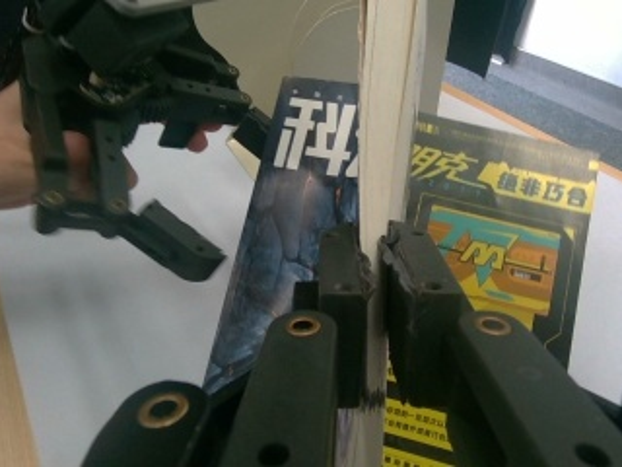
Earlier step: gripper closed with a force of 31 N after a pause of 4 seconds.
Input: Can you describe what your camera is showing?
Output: My black gripper is holding a book or magazine edge-on above a white table, with two colourful covers with Chinese text lying behind it and a hand holding another black gripper device at the left.
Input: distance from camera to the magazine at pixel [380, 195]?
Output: approximately 0.100 metres
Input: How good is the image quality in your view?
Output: The image is somewhat soft and grainy, with dull, uneven lighting.
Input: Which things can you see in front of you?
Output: I can see black gripper jaws, a book or magazine held between them, two covers with Chinese text, a white table, and a hand with another black gripper device.
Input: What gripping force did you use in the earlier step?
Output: 31 N
